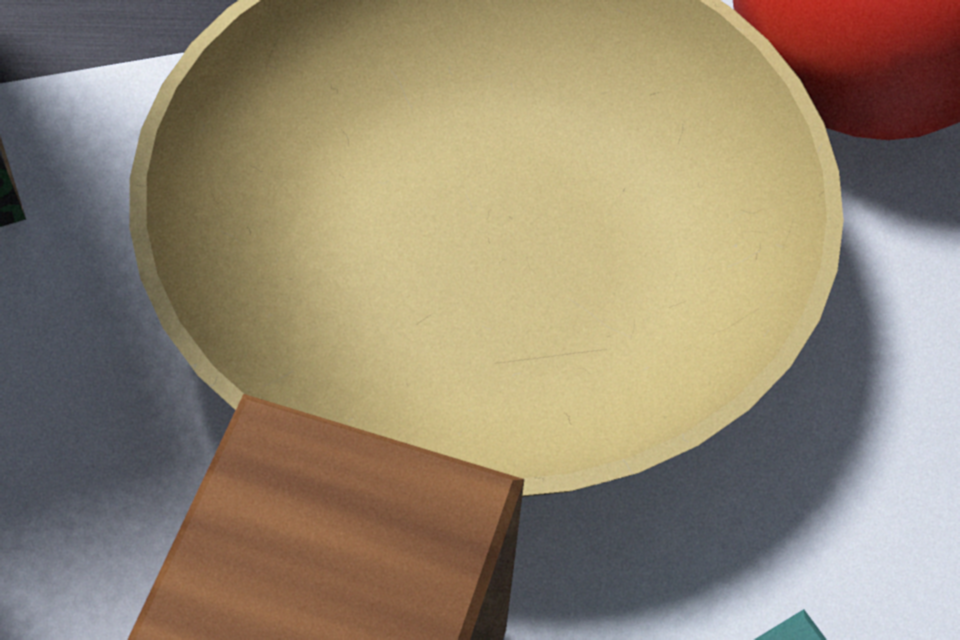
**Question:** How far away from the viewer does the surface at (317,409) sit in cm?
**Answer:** Approx. 26cm

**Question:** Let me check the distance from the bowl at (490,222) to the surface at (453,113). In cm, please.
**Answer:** Approx. 3cm

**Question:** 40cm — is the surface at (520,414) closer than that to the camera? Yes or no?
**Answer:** Yes

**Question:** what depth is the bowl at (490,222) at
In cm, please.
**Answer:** Approx. 29cm

